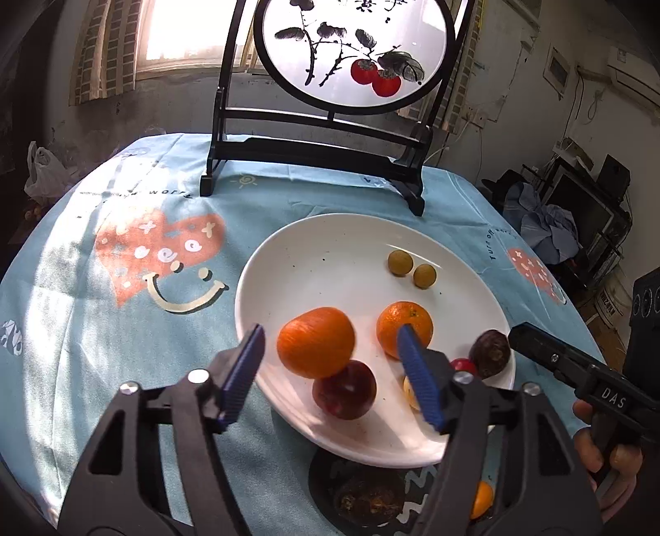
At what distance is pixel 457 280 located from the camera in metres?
0.27

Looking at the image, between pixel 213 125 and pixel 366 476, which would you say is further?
pixel 213 125

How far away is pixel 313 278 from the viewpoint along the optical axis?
240 millimetres

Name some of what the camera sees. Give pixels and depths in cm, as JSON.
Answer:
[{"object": "round painted screen", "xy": [355, 54], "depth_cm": 28.2}, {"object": "white oval plate", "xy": [330, 248], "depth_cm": 27.2}, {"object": "large orange", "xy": [316, 347], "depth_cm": 10.7}, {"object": "dark red plum", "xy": [345, 390], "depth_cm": 13.3}, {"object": "dark brown wrinkled fruit", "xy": [490, 353], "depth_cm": 17.2}]

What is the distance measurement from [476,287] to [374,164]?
0.27 metres

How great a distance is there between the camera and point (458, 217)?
17.22 inches

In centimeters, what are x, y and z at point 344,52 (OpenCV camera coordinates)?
(2.2, -31.0, 28.1)

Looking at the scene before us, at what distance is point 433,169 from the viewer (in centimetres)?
62.9

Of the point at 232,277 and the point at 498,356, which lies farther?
the point at 232,277

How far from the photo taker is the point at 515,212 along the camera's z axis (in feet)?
2.96

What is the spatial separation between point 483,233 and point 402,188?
0.18 meters

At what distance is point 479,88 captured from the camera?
0.83m

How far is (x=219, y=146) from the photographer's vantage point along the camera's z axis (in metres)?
0.33

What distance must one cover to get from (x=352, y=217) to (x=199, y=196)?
0.21 m

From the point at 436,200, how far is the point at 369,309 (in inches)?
13.65

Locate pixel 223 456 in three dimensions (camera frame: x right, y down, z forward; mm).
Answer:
(-67, 122, 113)

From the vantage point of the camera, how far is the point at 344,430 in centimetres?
13.8

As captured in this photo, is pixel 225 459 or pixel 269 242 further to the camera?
pixel 269 242
